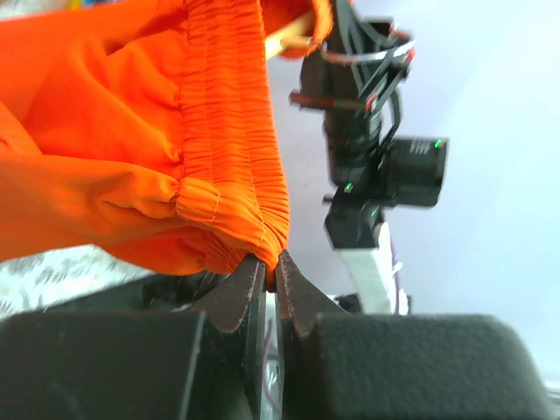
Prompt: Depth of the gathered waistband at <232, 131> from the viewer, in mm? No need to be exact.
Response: ~147 millimeters

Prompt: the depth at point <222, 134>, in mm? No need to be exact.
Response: ~146 millimeters

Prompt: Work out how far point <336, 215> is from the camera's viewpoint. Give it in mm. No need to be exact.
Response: ~387 millimeters

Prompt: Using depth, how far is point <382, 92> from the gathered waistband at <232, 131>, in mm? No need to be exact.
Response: ~208 millimeters

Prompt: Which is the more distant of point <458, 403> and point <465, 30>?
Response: Point <465, 30>

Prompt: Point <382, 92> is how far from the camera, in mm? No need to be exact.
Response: ~304 millimeters

